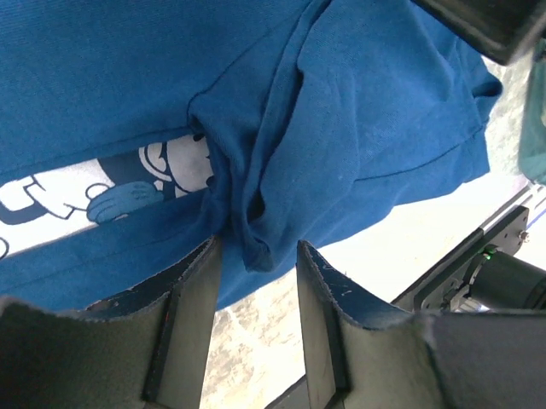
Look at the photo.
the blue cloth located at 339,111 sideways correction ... right by 38 millimeters
